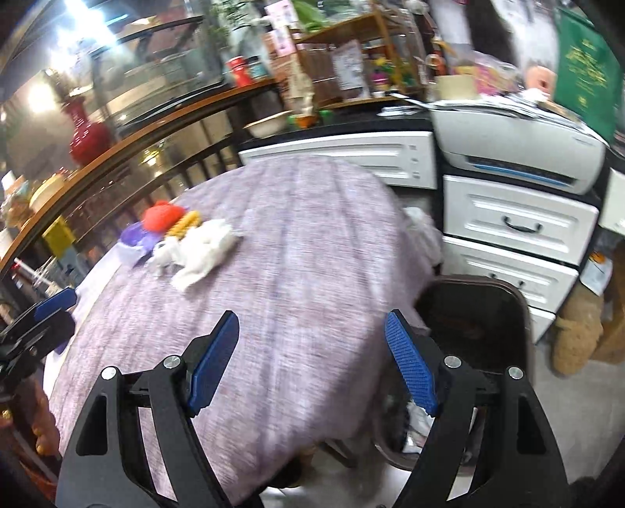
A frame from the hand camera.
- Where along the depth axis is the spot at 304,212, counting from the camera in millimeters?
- That's 301 millimeters.
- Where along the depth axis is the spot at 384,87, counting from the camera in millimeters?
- That's 648 millimeters.
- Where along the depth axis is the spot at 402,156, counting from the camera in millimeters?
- That's 515 millimeters.
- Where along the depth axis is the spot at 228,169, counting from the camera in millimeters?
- That's 1522 millimeters.
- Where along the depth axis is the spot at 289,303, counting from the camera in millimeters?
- That's 187 millimeters.
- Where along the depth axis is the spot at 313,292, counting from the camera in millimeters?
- That's 190 millimeters.
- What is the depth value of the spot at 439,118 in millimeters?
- 384 millimeters.
